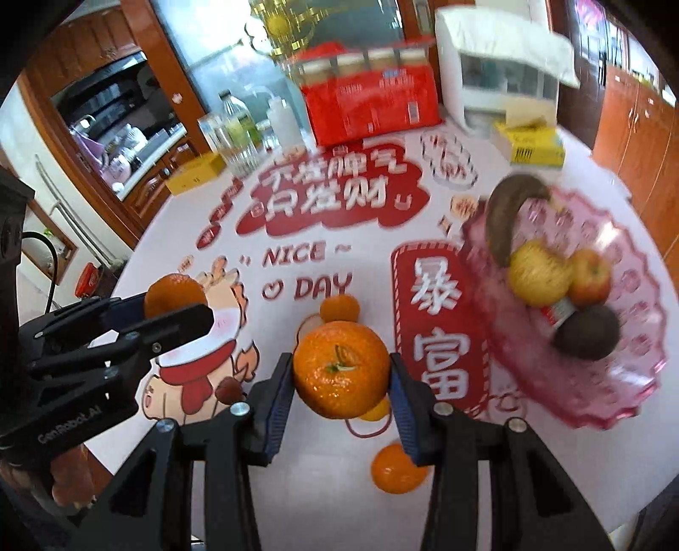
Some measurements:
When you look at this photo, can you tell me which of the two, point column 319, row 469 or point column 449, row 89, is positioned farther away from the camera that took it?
point column 449, row 89

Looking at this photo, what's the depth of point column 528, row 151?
31.9 cm

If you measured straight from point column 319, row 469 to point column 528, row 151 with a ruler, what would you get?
55.9 cm

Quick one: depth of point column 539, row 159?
32.5 cm

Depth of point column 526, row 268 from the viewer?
19.4 cm

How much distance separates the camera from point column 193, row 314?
11.7 cm

